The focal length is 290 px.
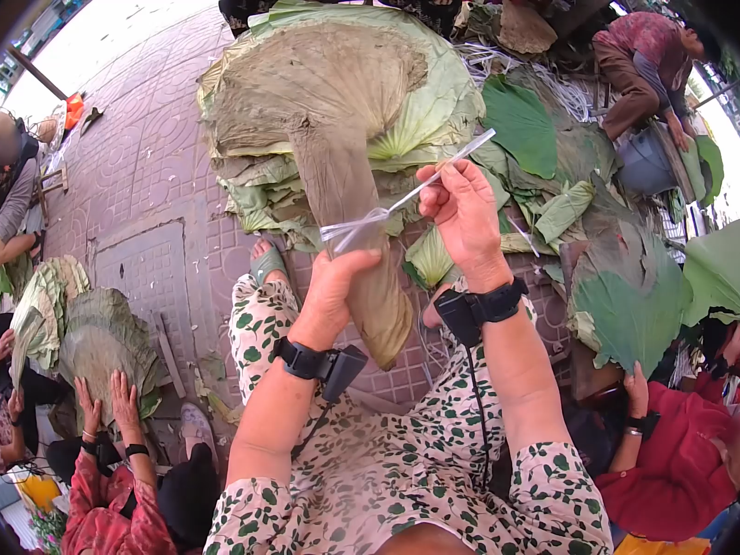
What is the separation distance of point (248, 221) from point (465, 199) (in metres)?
0.652

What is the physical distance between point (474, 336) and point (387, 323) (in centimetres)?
10.3

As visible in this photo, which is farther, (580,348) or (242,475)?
(580,348)

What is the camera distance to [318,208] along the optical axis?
0.971 feet

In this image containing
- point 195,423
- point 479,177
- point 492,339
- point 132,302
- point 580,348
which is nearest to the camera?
point 479,177

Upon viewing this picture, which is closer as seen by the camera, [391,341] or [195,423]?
[391,341]

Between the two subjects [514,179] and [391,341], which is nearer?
[391,341]

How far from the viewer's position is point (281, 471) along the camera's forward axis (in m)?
0.268

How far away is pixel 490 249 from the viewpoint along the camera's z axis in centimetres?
26.4

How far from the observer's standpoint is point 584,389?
1.444 feet

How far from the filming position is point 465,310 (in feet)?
0.986

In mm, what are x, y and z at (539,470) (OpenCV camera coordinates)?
(166, 186, 193)

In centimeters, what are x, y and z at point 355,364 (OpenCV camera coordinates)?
(-1.6, 9.7, 30.9)

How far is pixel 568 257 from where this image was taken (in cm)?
47.5

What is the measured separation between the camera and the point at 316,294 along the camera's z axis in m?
0.294

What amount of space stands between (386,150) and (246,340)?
0.348m

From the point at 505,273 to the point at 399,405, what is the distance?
0.544 m

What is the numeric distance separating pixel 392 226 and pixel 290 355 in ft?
1.653

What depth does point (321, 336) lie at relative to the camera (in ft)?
0.978

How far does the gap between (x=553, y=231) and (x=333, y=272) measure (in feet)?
2.536

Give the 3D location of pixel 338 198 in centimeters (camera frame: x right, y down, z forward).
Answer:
(-3.3, -8.6, 30.0)

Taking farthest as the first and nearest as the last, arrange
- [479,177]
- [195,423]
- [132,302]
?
[132,302] → [195,423] → [479,177]

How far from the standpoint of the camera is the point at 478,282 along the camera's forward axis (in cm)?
29.2
